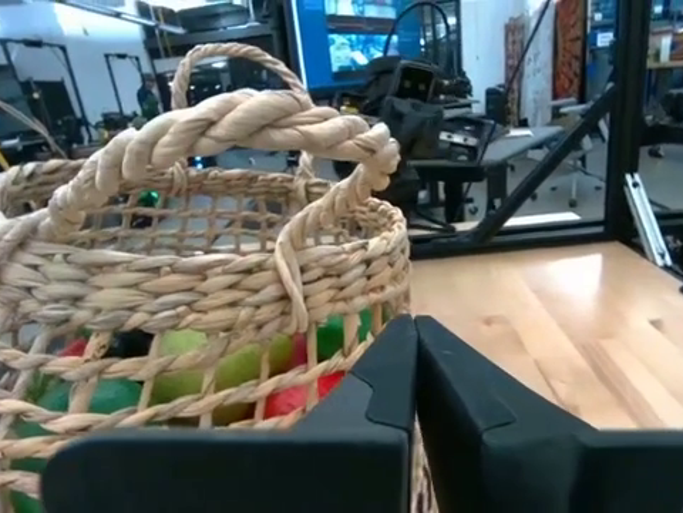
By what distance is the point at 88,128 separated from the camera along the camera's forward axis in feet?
15.198

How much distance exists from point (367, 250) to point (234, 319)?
0.075 m

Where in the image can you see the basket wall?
(178,285)

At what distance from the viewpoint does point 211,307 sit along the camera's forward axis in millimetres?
194

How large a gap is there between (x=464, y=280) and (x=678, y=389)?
0.944 ft

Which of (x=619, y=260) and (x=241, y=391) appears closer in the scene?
(x=241, y=391)

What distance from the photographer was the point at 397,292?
247mm

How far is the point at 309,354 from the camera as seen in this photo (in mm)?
214

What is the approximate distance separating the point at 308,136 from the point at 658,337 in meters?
0.468

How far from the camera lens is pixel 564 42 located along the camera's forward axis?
4125 mm

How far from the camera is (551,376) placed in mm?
399

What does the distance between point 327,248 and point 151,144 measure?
4.56 inches

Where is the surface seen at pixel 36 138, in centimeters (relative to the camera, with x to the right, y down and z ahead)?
(-263.5, -101.5, 410.4)

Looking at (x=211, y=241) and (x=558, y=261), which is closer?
(x=211, y=241)

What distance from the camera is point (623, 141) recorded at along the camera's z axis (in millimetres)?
651

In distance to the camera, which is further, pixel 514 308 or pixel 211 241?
pixel 514 308

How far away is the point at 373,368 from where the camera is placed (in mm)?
77

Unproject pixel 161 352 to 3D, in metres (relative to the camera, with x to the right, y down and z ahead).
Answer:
(-0.075, 0.040, 0.196)
